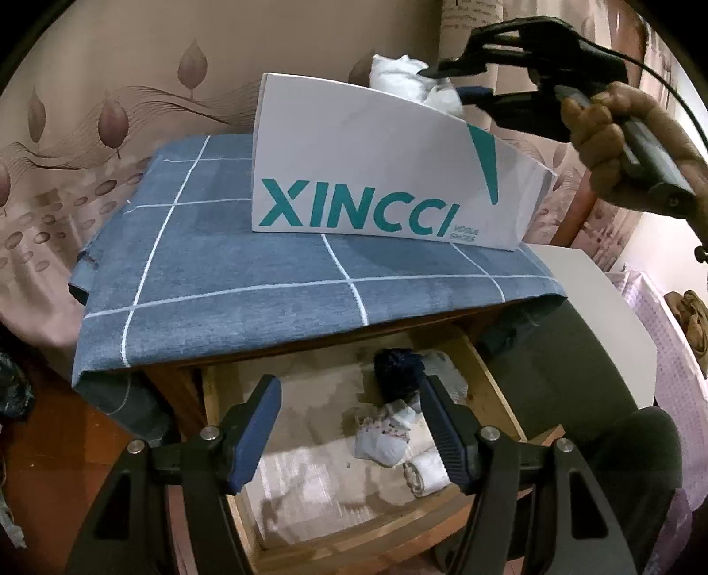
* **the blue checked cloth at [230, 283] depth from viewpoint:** 15.0 cm
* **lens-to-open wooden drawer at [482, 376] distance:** 37.2 cm
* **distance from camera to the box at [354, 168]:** 17.7 cm
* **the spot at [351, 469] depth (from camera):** 30.2 cm
